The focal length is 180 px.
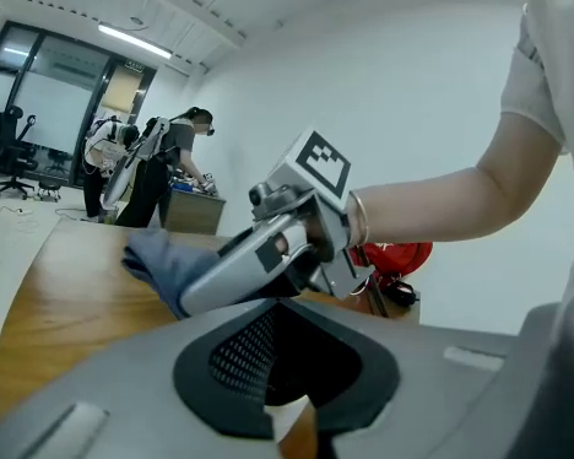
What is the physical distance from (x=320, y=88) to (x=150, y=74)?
142.39 inches

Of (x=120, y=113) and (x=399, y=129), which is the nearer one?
(x=399, y=129)

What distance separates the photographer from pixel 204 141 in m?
2.004

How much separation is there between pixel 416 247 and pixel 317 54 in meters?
1.495

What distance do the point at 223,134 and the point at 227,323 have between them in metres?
2.047

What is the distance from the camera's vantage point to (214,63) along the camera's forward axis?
7.643 feet

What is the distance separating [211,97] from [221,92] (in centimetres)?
28.7

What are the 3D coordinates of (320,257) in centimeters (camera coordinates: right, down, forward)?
(2.9, 2.4, 16.1)

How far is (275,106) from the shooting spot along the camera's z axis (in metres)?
1.288

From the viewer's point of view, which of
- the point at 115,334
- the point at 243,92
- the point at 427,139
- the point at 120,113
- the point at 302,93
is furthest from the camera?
the point at 120,113

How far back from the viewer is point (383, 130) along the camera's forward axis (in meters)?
0.808

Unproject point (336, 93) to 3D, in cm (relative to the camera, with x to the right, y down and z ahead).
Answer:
(32.6, -83.7, 96.8)

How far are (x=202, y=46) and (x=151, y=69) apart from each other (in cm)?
122.5

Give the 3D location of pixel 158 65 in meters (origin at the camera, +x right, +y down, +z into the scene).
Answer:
(-2.382, -3.056, 2.222)

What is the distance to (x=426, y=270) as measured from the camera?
2.202 feet

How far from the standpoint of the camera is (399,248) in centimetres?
56.2

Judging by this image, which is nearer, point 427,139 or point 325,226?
point 325,226

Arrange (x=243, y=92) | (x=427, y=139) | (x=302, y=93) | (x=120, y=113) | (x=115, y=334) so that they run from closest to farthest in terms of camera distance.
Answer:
(x=115, y=334) → (x=427, y=139) → (x=302, y=93) → (x=243, y=92) → (x=120, y=113)

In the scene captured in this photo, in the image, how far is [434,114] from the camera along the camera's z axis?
0.646 m

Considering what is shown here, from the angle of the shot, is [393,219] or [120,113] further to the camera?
[120,113]

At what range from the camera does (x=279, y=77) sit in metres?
1.294

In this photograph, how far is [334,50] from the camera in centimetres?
97.5

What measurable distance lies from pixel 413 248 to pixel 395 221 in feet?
1.640
